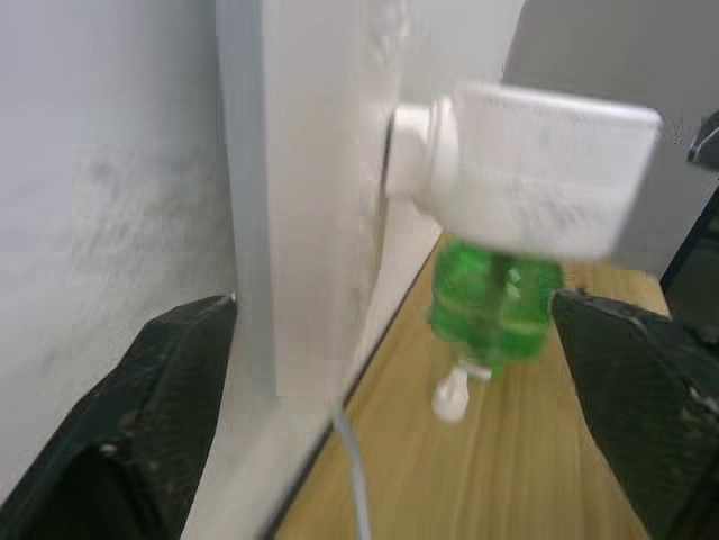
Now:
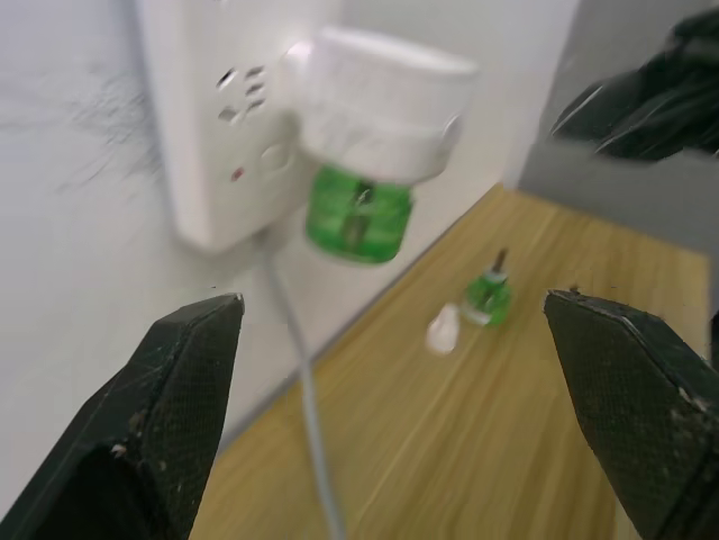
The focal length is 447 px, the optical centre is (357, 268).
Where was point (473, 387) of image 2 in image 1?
[497, 457]
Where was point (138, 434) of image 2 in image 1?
on the gripper
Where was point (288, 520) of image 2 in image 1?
out of view
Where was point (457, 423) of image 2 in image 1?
[494, 506]
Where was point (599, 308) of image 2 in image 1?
on the gripper
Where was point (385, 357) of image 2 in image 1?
[397, 436]
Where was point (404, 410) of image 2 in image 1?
[435, 500]
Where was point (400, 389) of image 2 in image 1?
[423, 475]
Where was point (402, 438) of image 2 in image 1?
[443, 538]
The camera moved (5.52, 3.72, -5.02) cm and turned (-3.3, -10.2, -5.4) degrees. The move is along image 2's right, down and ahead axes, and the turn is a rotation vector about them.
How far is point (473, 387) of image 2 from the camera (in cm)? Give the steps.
Match in image 1: (497, 457)
Lens distortion: small
Corrected for the turn = (497, 457) rotated by (3.3, 10.2, 5.4) degrees = (567, 456)
Parallax in x = 567 - 473 = 94 px
Pixels from centre = 567 - 357 = 210 px
Depth = (focal length * move right - pixels from centre * move ahead) / parallax = (447 * 5.52 - 210 * (-5.02)) / 94 = (2467.44 - (-1054.2)) / 94 = 3521.64 / 94 = 37.5 cm
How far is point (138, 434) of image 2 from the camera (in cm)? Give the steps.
Match in image 1: it moves with the camera, so can't triangulate
Depth ~ 5.8 cm
